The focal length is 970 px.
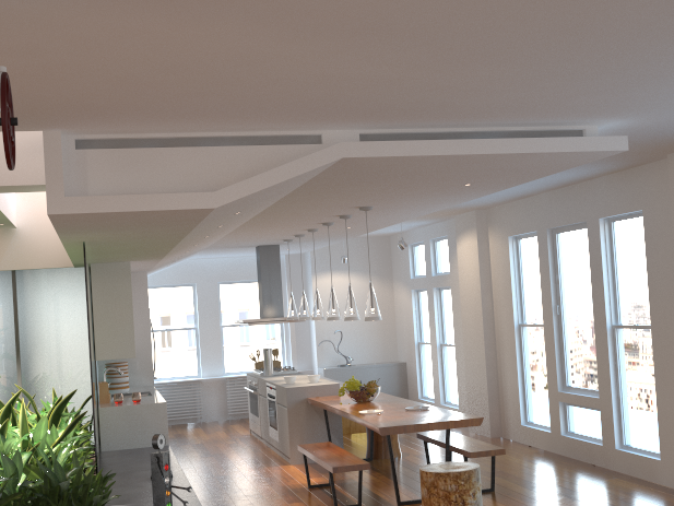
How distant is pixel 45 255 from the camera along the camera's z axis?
10267mm

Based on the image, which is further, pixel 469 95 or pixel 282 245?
pixel 282 245

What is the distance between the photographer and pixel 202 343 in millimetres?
15079

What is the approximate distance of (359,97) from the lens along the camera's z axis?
188 inches

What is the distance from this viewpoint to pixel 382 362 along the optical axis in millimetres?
15183

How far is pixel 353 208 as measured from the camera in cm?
847

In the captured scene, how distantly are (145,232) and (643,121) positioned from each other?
3.30 meters

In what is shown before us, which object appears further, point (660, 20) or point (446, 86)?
point (446, 86)

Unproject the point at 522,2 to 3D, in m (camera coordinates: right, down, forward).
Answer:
(0.64, -0.87, 3.37)

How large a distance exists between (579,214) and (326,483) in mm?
3522

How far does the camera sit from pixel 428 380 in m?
14.1

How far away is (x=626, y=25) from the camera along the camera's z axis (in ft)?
12.3

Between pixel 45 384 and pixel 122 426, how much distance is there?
3.62 ft

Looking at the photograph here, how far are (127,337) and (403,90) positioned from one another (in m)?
5.96

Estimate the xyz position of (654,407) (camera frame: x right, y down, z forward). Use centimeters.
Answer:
(274, 133, 830)

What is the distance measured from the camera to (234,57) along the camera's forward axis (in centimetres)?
386

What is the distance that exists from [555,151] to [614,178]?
3.08m

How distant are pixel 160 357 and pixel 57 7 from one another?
1228 cm

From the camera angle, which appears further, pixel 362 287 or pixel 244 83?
pixel 362 287

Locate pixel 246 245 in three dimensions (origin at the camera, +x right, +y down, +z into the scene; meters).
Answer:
(-1.17, -0.10, 12.51)

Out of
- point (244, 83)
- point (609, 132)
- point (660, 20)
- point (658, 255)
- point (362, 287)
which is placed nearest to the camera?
point (660, 20)

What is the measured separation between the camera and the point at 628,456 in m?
8.61

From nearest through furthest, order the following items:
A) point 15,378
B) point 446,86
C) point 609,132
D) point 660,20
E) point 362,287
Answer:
point 660,20 → point 446,86 → point 609,132 → point 15,378 → point 362,287
